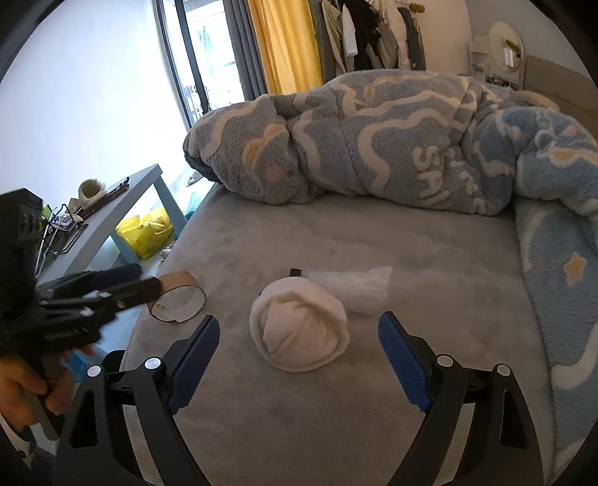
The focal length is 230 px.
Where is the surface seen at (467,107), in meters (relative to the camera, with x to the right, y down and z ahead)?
(0.285, -0.243, 0.248)

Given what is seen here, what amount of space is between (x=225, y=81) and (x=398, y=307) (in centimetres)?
241.1

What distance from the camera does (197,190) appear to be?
1.578 m

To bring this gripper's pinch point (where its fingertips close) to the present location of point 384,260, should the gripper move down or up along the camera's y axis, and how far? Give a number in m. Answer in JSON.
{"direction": "up", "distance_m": 0.028}

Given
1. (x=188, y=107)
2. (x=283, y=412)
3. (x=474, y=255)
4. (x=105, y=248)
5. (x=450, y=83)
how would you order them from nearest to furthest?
(x=283, y=412) < (x=474, y=255) < (x=450, y=83) < (x=105, y=248) < (x=188, y=107)

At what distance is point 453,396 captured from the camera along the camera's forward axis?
4.9 cm

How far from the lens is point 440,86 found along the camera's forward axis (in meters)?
0.248

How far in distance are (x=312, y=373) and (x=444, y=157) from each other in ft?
1.003

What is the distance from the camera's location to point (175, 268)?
0.254 metres

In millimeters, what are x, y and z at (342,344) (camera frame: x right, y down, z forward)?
(29, 62, 142)

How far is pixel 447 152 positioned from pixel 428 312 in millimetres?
237

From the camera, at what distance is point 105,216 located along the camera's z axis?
0.469 m

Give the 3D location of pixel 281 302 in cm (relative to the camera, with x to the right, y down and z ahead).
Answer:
(-0.9, 2.9, 12.8)

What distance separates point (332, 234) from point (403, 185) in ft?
0.370

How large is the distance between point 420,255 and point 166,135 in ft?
6.915

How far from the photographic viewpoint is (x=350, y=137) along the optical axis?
0.259 meters

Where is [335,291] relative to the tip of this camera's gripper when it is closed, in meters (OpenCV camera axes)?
(0.024, -0.010, 0.023)

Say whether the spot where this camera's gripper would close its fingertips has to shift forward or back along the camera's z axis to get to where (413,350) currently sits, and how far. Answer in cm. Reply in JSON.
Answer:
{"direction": "back", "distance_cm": 5.3}

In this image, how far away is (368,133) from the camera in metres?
0.251

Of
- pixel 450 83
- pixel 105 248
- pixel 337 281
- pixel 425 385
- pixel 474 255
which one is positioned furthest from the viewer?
pixel 105 248

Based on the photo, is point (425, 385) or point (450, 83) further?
point (450, 83)

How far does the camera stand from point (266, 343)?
0.128 m

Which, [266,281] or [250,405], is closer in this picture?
[250,405]

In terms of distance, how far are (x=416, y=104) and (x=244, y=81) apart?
68.46 inches

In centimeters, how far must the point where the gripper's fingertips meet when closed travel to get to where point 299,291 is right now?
1.4

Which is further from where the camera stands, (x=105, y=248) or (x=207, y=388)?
(x=105, y=248)

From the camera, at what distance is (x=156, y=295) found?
0.146 metres
